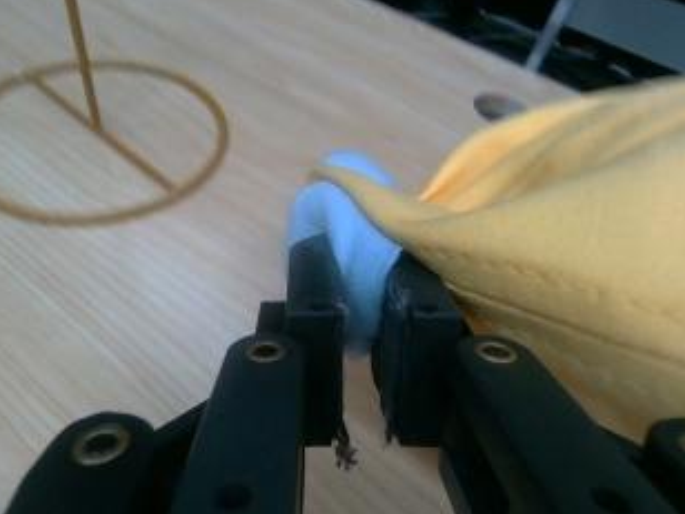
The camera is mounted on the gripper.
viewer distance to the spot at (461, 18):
161.4 cm
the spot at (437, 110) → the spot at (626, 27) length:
141.4 cm
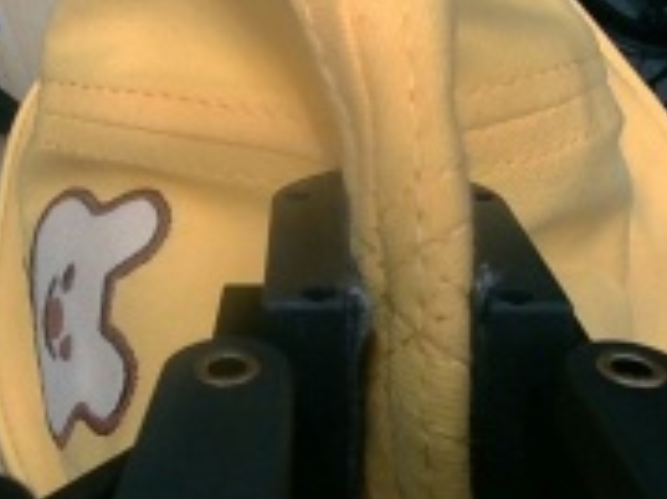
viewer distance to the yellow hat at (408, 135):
8.3 cm
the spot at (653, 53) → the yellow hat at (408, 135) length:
176.6 cm
